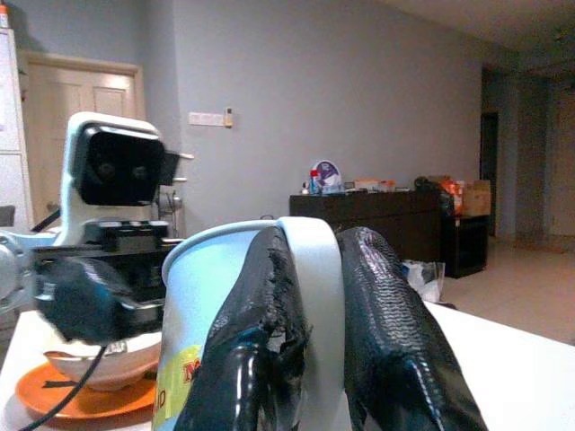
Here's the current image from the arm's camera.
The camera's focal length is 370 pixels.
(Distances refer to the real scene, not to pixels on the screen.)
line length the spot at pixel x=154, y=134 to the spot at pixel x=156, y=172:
2 centimetres.
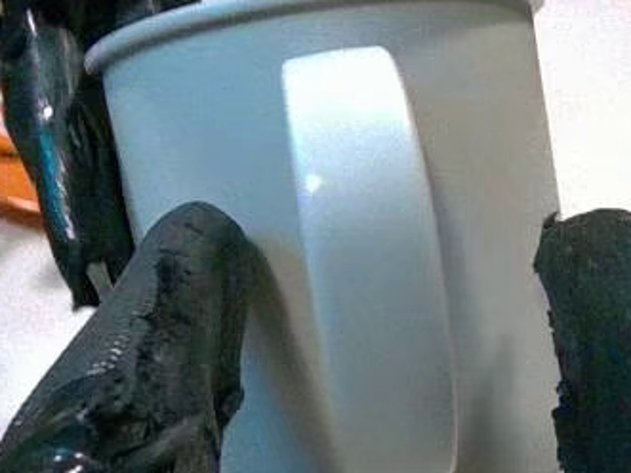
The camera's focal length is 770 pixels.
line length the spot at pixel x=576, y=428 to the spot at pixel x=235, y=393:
4 centimetres.
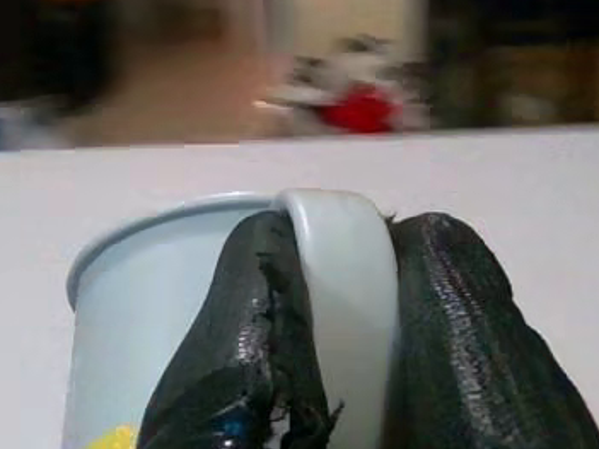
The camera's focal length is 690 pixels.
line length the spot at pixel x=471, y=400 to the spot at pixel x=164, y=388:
3 centimetres.
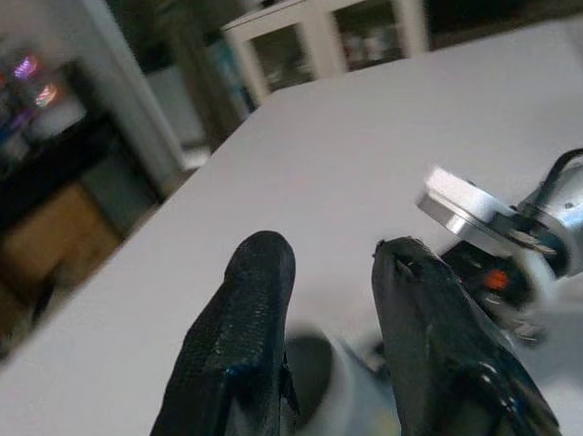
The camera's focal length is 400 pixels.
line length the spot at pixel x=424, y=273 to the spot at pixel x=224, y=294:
4 centimetres.
